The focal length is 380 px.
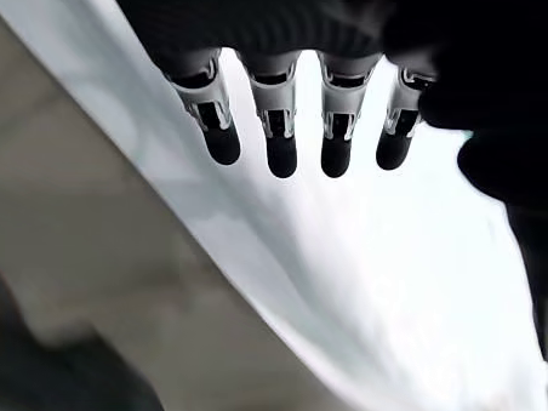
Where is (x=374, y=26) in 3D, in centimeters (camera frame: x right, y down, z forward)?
(1.7, -2.9, 6.4)

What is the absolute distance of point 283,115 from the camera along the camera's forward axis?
0.477 ft

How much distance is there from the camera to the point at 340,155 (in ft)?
0.55

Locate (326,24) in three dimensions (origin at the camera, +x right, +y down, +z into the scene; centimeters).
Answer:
(1.0, -3.2, 7.0)

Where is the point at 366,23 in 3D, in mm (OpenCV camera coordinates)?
(16, -30, 65)

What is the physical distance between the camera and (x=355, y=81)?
0.13 meters

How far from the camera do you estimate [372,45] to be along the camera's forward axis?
0.07m

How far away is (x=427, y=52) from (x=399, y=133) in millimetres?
94

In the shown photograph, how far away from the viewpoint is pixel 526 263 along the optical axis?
0.07 m

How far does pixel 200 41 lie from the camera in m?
0.08

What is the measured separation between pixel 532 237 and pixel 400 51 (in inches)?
1.58

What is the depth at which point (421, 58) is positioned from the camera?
0.202 feet

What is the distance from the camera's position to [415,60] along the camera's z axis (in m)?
0.06

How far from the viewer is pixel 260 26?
0.07 meters
